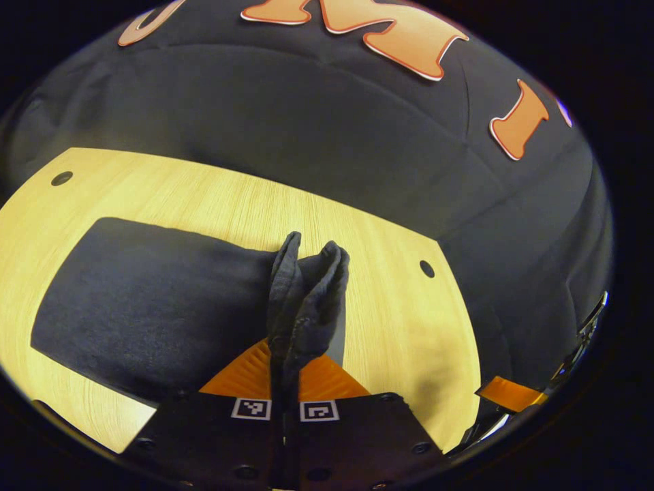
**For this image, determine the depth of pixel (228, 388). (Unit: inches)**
3.0 in from the camera.

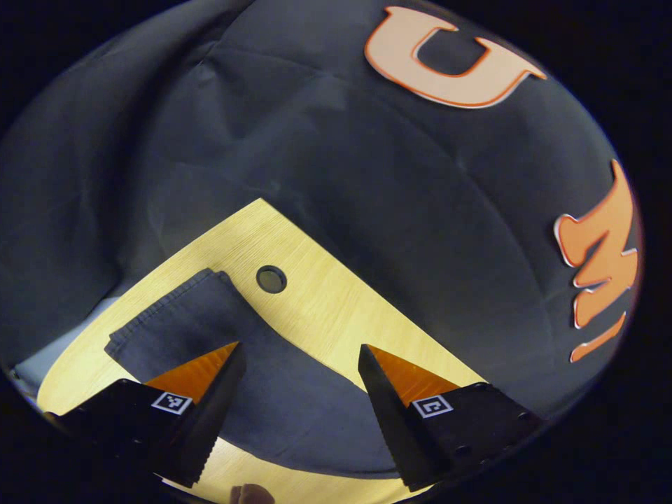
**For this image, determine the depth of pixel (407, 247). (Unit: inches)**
18.5 in from the camera.

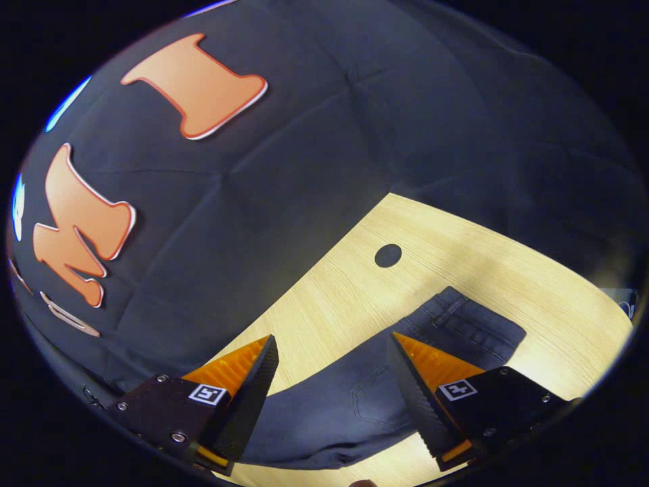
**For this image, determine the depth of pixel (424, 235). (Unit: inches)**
14.7 in from the camera.

